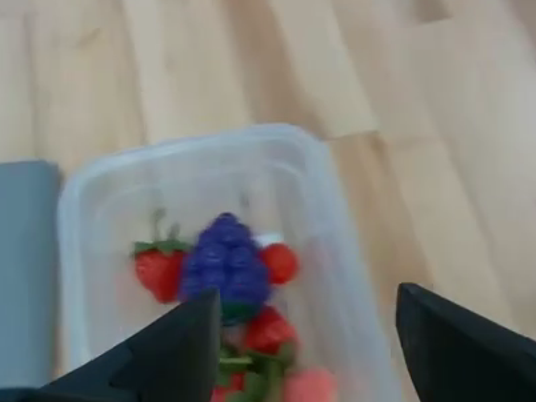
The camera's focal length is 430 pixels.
the strawberry at (270, 332) span across: 2.2 centimetres
the strawberry at (270, 332) z-depth: 22.5 centimetres
